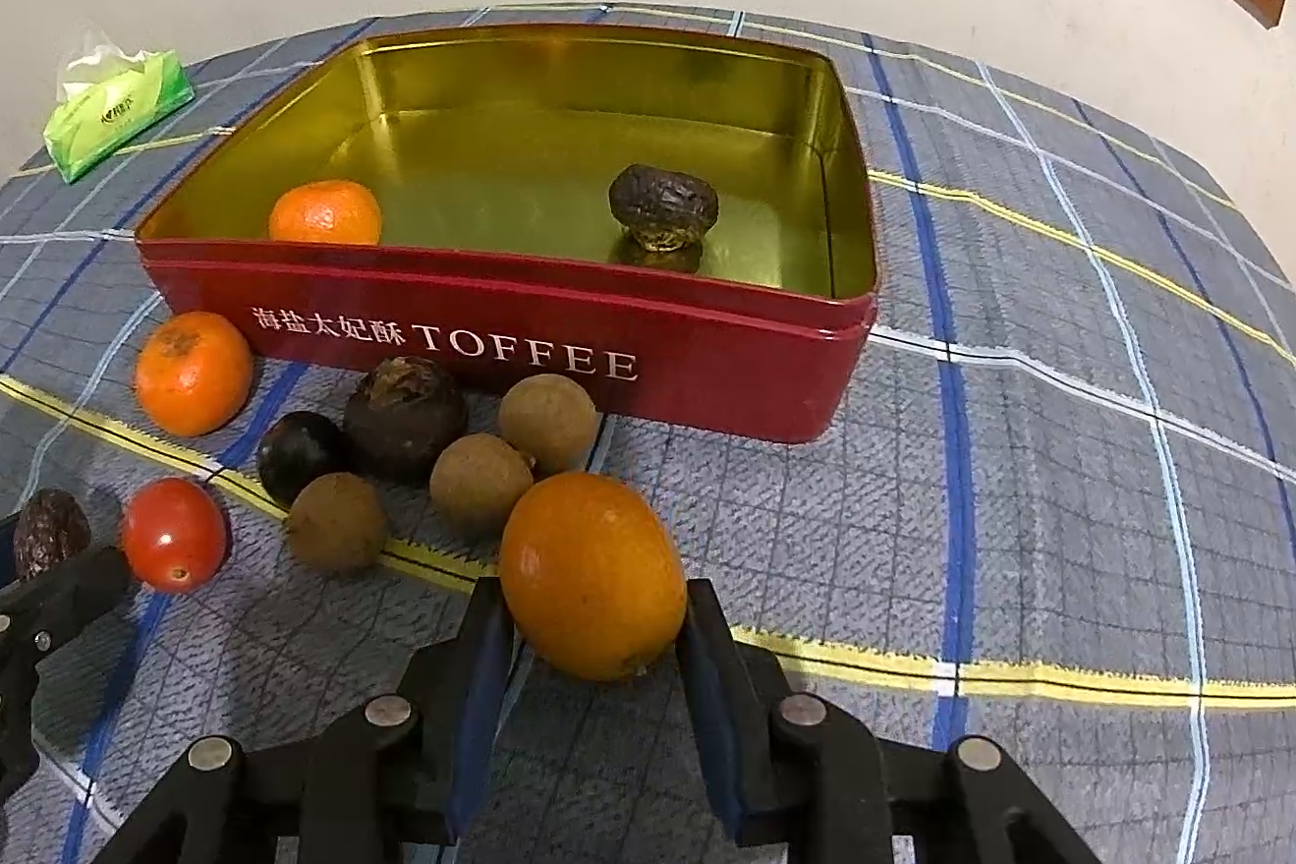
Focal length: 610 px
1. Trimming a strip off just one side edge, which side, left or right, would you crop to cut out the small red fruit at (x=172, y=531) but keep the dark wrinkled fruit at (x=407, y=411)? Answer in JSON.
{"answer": "left"}
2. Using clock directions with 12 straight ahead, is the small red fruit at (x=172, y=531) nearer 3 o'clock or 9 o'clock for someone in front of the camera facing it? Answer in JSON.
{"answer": "3 o'clock"}
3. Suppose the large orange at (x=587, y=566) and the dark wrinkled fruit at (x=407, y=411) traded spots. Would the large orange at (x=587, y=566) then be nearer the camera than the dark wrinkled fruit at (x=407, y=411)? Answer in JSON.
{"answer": "no"}
